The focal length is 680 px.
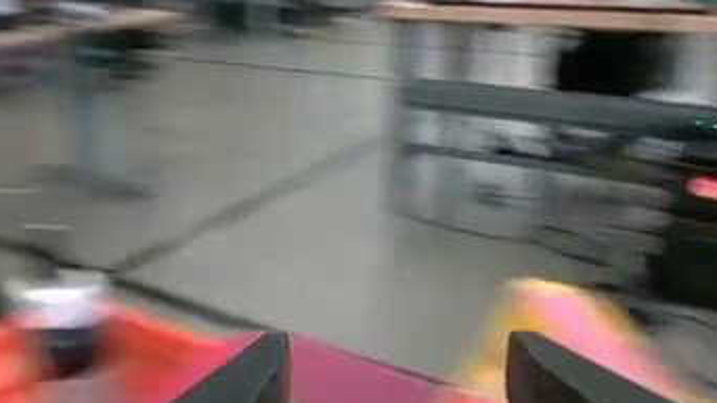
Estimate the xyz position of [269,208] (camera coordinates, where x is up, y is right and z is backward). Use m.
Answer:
(-0.035, -0.384, -2.885)

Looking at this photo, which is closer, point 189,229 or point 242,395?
point 242,395

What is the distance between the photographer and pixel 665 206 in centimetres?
212.2

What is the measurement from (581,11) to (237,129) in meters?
2.249

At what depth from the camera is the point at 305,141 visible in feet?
12.486

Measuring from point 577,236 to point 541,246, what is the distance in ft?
0.646

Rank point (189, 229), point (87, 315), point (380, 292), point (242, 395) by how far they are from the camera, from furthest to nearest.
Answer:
point (189, 229) > point (380, 292) > point (87, 315) > point (242, 395)

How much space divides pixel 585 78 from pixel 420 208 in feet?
2.791

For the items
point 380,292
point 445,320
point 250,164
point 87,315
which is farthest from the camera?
point 250,164

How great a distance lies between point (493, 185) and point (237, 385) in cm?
314.1

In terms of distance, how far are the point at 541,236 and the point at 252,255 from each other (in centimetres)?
110.3

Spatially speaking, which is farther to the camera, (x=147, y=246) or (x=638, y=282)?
(x=147, y=246)

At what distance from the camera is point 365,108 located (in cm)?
449.3

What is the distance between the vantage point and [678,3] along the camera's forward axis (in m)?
2.456

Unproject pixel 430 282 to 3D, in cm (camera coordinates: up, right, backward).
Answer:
(-27.4, 23.9, -228.0)

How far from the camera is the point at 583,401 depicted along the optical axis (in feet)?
0.260

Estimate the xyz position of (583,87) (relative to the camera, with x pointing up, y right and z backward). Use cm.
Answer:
(46.0, 91.2, -283.0)

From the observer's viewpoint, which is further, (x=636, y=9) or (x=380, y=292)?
(x=636, y=9)

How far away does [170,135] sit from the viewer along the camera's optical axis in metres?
3.902

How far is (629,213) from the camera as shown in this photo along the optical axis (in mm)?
2835

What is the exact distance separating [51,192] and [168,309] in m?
1.339

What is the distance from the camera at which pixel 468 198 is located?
9.811 feet

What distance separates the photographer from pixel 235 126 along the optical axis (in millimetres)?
4087
